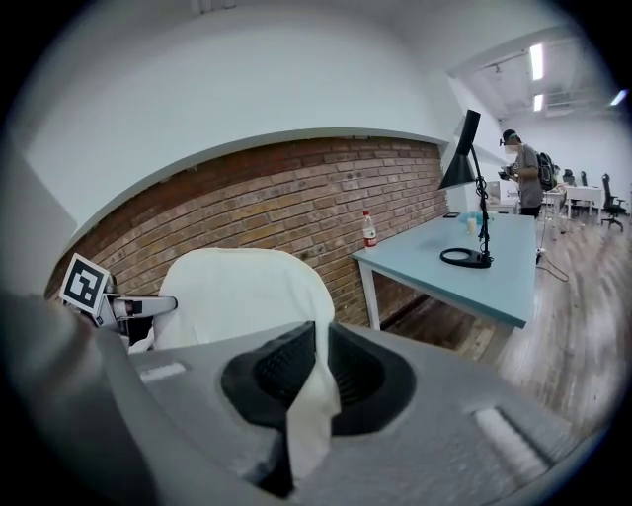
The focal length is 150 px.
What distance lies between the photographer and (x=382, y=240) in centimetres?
95.4

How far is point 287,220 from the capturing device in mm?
734

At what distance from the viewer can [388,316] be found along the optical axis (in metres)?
1.106

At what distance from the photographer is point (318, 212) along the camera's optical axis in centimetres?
78.1

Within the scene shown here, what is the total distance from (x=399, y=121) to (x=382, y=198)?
545mm

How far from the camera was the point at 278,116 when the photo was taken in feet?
1.681

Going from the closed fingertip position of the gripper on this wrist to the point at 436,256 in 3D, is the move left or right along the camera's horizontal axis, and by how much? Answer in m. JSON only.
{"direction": "right", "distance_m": 0.521}

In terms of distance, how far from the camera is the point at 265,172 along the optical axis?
658mm

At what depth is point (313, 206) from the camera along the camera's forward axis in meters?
0.766

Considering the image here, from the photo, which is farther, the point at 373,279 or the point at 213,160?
the point at 373,279

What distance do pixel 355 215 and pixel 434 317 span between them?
1099 millimetres

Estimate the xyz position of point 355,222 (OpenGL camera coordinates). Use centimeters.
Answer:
(22.1, 15.4, -86.5)

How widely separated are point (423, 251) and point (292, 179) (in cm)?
73.4

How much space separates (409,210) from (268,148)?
102.9 cm

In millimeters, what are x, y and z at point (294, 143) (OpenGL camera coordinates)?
(-125, 545, -676)

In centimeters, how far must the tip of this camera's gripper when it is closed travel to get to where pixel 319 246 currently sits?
70.7

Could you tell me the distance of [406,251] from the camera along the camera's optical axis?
0.695 metres

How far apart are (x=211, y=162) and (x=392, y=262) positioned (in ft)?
3.176

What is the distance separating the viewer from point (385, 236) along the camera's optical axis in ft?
3.145

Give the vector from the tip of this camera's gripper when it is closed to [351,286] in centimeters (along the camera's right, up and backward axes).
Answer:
(21.2, -18.6, -81.5)

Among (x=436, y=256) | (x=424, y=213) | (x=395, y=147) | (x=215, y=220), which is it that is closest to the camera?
(x=436, y=256)

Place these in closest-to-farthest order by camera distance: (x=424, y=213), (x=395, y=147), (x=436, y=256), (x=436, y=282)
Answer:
1. (x=436, y=282)
2. (x=436, y=256)
3. (x=395, y=147)
4. (x=424, y=213)

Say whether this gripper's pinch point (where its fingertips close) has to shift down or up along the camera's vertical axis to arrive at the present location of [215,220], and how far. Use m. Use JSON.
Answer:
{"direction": "up", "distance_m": 0.184}

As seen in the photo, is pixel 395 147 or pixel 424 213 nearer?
pixel 395 147

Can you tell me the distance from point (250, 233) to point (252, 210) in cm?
11.0

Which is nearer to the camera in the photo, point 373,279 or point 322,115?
point 322,115

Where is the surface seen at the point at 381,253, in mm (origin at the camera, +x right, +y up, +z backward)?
(338, -26, -766)
